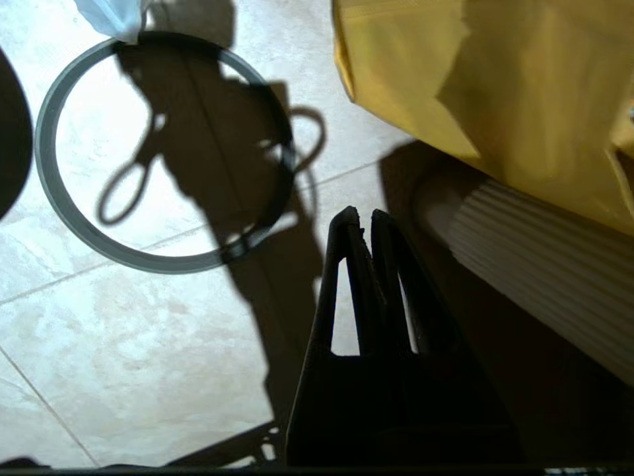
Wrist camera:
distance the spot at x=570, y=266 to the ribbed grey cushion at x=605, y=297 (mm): 36
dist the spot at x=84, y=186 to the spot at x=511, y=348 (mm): 662
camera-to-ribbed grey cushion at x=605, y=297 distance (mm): 317
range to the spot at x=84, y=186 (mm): 442
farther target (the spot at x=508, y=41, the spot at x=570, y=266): spot at x=570, y=266
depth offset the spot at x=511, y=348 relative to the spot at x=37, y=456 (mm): 162
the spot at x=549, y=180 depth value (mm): 303
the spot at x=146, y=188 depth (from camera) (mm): 460
